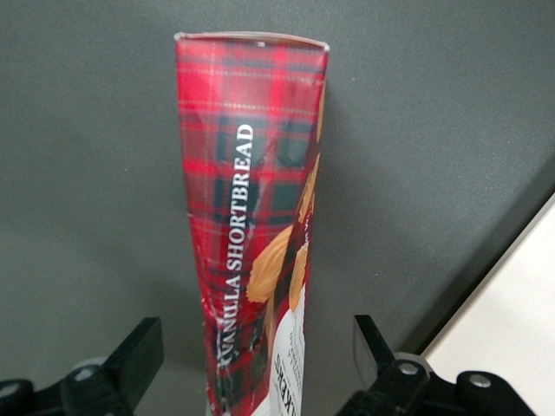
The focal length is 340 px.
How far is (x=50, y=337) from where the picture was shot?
24.5 cm

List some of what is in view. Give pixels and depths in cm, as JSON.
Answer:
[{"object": "tray", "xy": [511, 325], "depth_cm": 21.4}, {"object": "tartan box", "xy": [251, 217], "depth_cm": 9.3}]

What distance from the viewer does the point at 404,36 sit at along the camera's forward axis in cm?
17.2

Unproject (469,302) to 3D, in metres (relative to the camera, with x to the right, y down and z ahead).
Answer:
(0.120, 0.057, 0.212)

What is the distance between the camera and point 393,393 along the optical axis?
92 millimetres

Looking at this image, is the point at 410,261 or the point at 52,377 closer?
the point at 410,261

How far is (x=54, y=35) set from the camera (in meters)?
0.183

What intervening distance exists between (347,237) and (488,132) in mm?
97

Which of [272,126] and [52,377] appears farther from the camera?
[52,377]

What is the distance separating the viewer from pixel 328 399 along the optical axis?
9.62 inches

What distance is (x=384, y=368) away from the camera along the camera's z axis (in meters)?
0.111

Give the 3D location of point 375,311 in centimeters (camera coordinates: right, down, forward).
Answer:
(6.3, 6.5, 22.1)

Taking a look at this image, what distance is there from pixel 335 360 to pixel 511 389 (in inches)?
5.96

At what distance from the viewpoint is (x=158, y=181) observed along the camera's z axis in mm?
204

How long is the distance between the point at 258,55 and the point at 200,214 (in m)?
0.045

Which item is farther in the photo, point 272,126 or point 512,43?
point 512,43

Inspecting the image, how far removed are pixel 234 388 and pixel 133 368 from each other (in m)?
0.040

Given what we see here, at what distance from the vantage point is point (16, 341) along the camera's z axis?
9.75 inches
